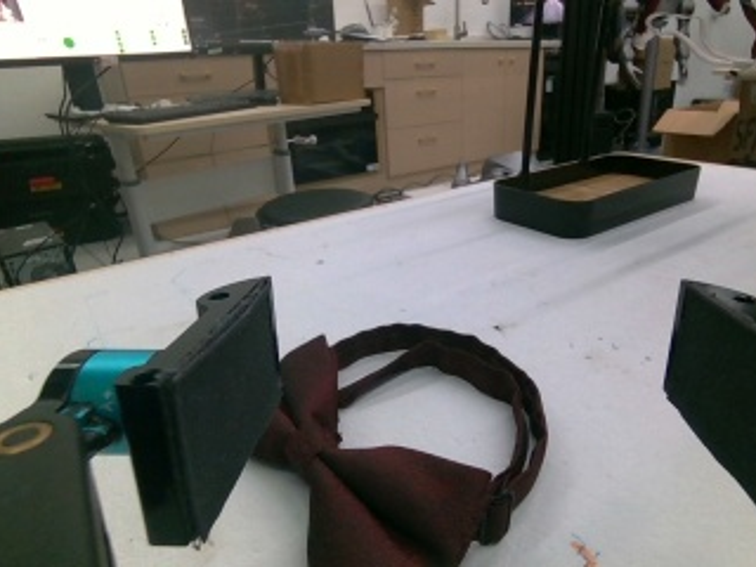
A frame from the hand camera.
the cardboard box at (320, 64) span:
0.3 meters.
